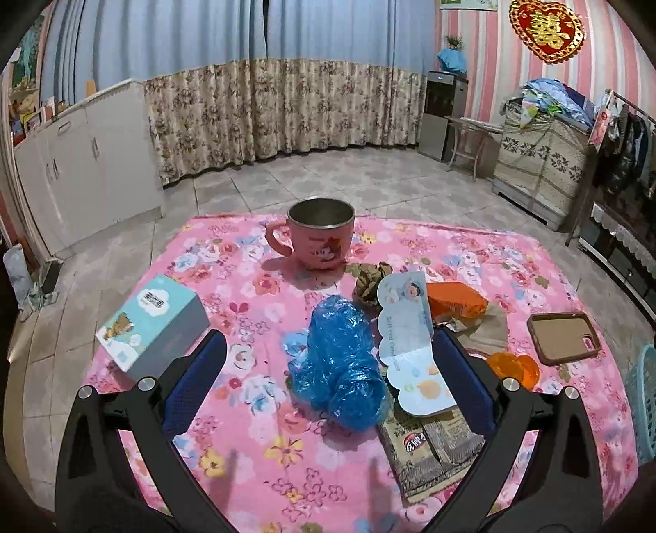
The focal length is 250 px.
Input: Need the camera-distance difference: point <275, 154> minus point <481, 403>. Answer in cm. Round it.
Output: 209
Input: Need the camera-distance difference: point <447, 117> minus point <543, 297>. Answer in cm. Round it.
Output: 179
Input: Need the camera-distance difference: point <470, 242> minus point <147, 347>. Answer in cm. Round it.
Output: 20
Input: Tell me the distance between the camera and point <442, 267>. Answer in cm. Round it.
Output: 33
Input: If you measured straight from point <447, 117> to point <442, 267> with a ruler, what would you get, in cm? Round it.
Output: 249
Input: How far does point <543, 297> sit from point <275, 154>, in cm? Round it.
Output: 229
